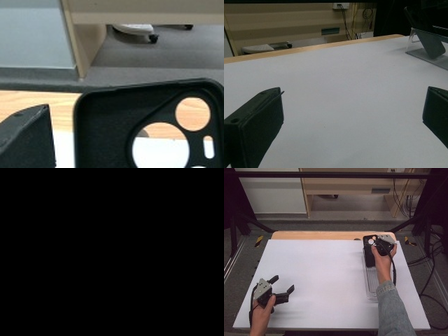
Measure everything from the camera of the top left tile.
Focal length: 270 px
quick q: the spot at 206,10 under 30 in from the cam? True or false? false
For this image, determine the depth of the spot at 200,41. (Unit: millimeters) around 1807 mm
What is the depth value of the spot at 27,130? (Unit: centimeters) around 8.1 cm
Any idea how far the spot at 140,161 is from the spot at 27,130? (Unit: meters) around 0.183 m
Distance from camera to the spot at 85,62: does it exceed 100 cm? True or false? true
